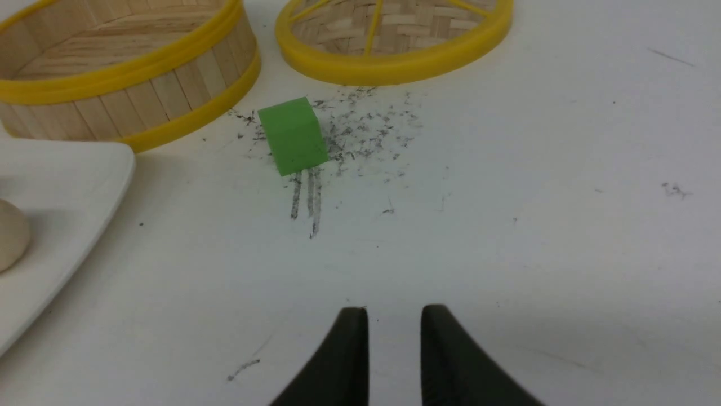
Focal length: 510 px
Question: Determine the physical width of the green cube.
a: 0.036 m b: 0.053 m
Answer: a: 0.036 m

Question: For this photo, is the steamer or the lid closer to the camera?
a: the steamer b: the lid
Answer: a: the steamer

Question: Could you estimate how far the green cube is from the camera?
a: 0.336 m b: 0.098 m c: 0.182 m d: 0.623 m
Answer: a: 0.336 m

